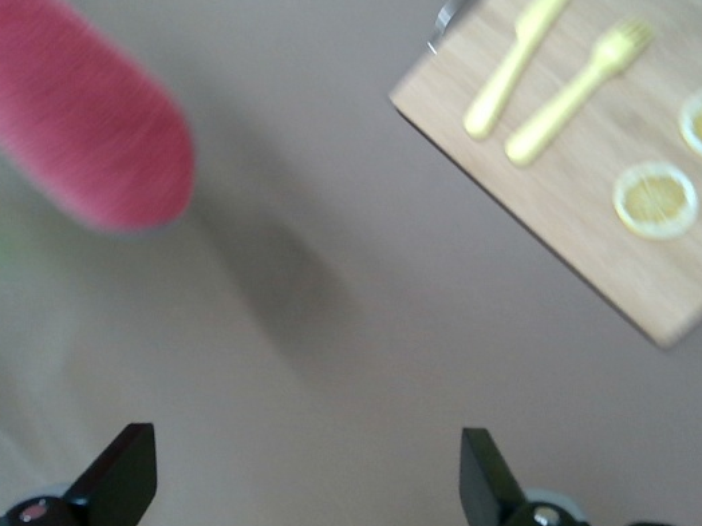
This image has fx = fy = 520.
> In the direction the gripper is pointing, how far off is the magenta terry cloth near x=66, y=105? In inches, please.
about 6 in
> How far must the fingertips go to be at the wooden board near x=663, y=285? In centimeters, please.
about 37 cm
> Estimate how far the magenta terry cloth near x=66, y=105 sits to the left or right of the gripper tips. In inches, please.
6 in to the left
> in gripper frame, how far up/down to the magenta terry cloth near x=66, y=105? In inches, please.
5 in up
